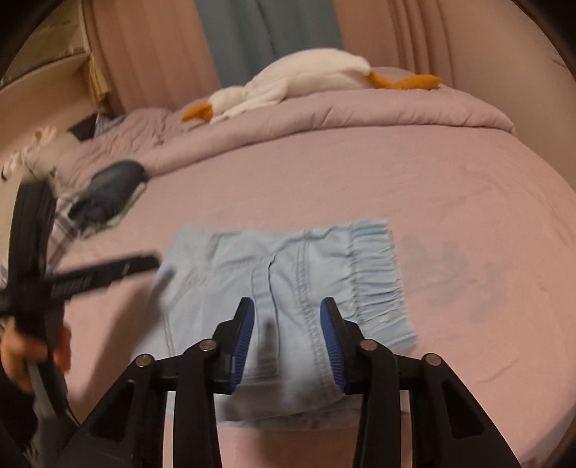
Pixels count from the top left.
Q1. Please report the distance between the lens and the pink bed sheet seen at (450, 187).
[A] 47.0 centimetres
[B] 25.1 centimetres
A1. B

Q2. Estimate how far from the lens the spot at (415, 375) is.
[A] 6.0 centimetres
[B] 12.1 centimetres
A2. A

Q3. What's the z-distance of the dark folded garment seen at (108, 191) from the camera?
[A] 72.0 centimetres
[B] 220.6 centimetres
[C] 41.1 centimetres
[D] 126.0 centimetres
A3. C

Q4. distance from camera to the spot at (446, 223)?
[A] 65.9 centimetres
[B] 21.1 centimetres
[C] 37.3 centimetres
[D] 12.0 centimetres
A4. B

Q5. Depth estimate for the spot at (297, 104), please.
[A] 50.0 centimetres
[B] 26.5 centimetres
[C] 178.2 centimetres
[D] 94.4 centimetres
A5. A

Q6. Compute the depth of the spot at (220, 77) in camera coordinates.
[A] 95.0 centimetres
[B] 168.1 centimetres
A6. A

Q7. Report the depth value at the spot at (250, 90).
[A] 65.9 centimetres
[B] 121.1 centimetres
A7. A

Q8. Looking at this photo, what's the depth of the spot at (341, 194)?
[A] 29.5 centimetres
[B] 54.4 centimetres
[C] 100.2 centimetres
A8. A

